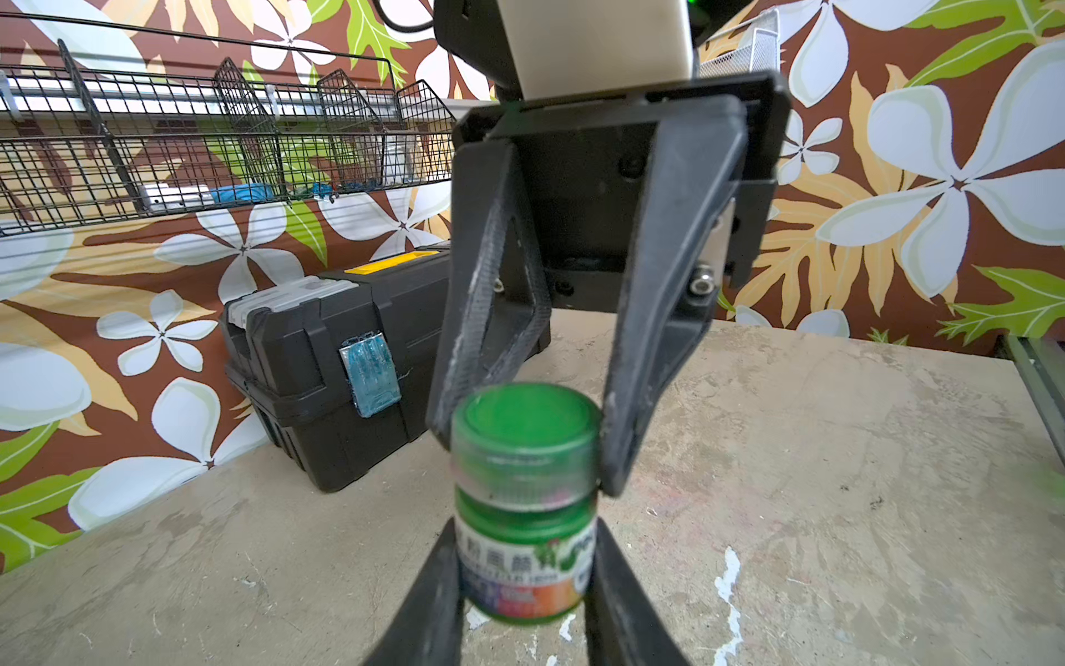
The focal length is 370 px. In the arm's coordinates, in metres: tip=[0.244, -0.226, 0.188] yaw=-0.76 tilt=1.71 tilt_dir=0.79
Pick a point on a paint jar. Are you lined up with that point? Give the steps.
Paint jar: pixel (522, 570)
Spot straight below the gripper: (529, 539)
Error right in the image: about 0.001 m
Error up in the image: about -0.021 m
Image right, in the arm's axes = (cos(yaw), sin(yaw)) = (cos(-0.76), sin(-0.76)) = (0.725, -0.689)
Image up, in the arm's axes = (-sin(yaw), cos(yaw)) = (0.689, 0.725)
Move = error right * image right + error up * image up = 0.001 * (0.725, -0.689) + (-0.021) * (0.689, 0.725) = (-0.014, -0.016) m
Goal = tip + move = (0.244, -0.226) + (-0.014, -0.016) = (0.230, -0.242) m
Length of the move = sqrt((-0.014)^2 + (-0.016)^2) = 0.021 m
Lined up (within 0.02 m)? 0.021 >= 0.02, so no
